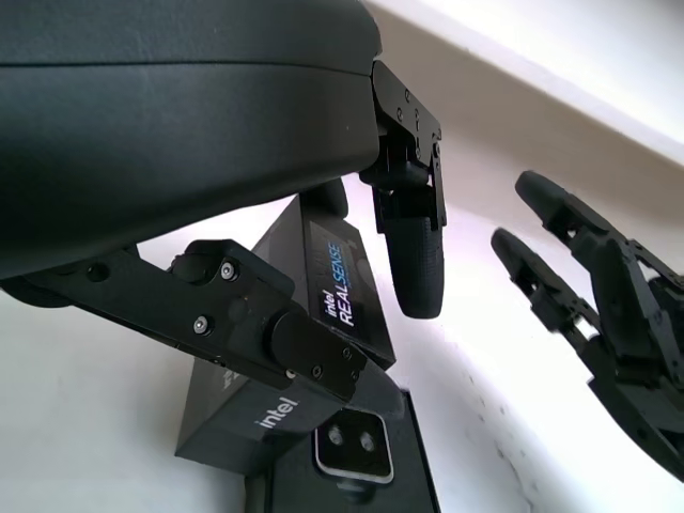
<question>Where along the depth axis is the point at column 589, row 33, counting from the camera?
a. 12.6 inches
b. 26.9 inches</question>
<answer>a</answer>
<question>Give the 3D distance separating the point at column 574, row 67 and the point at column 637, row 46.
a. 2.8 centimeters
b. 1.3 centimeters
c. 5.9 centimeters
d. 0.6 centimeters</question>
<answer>c</answer>
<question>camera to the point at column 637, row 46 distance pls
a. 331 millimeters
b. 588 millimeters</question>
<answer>a</answer>
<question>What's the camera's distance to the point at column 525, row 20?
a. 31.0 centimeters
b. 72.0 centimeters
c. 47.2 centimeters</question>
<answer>a</answer>
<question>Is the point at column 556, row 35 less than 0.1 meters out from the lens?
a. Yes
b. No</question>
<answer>b</answer>
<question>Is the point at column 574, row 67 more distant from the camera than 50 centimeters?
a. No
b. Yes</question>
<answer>a</answer>
